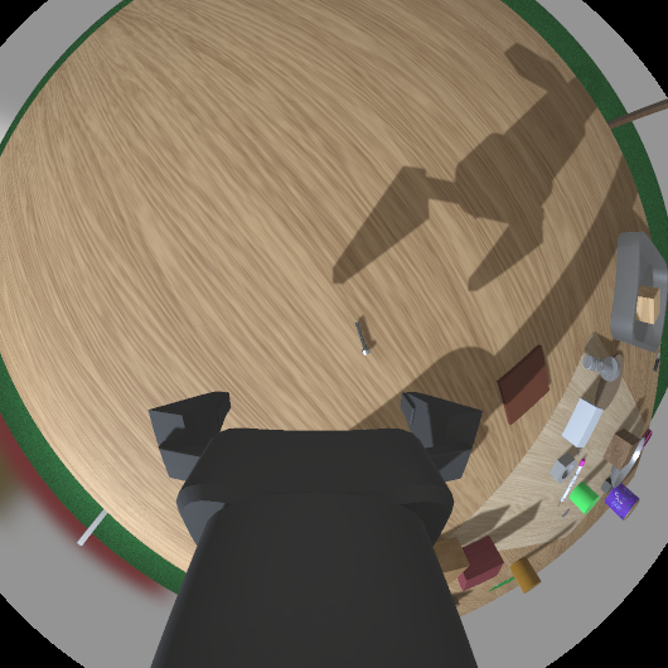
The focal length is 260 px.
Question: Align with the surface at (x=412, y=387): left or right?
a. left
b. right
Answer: b.

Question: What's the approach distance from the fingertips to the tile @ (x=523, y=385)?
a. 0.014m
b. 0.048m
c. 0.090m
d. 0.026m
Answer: b.

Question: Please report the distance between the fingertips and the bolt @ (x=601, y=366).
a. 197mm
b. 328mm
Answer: b.

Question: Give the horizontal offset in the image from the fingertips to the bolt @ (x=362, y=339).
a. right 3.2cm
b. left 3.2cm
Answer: a.

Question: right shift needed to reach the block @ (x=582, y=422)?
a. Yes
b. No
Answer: a.

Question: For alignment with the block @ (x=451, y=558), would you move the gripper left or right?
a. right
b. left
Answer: a.

